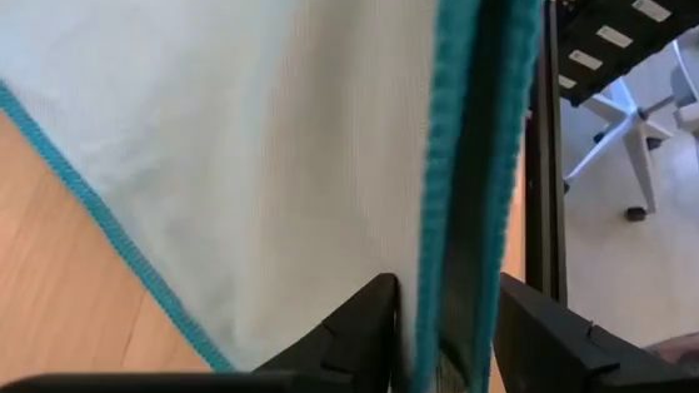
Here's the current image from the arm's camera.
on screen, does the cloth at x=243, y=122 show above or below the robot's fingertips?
above

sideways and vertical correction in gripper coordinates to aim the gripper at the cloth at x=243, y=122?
8.6 cm to the left and 3.6 cm up

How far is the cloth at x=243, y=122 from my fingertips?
13.4 cm

